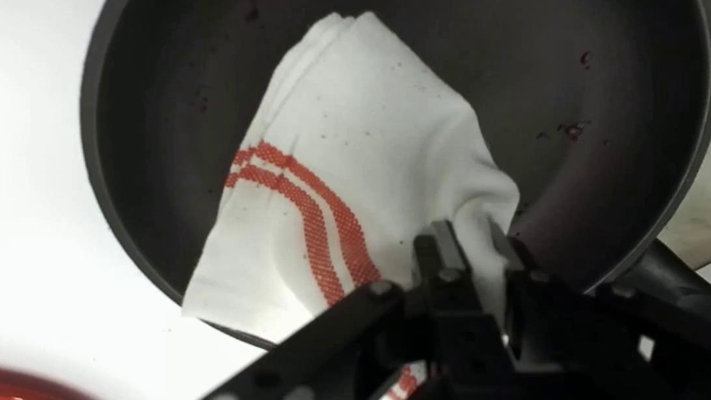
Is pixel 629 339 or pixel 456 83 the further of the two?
pixel 456 83

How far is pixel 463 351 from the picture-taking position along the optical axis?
92 millimetres

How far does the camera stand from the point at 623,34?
0.24 metres

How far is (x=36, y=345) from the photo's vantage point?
1.301ft

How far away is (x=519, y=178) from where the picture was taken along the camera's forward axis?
0.31 meters

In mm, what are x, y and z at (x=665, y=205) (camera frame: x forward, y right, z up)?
(260, 172, -3)

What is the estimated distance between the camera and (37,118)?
0.903 feet

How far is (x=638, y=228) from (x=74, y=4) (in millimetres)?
324

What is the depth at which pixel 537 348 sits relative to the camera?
0.11m

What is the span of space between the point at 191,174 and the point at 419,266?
0.635 feet

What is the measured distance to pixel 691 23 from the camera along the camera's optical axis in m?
0.21

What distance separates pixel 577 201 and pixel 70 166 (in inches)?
12.36

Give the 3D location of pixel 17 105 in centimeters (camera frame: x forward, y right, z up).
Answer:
(27.0, -18.3, 5.1)

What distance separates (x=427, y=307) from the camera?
0.394 feet

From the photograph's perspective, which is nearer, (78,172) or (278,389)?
(278,389)

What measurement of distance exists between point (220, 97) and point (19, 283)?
22.0 centimetres

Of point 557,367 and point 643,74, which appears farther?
point 643,74
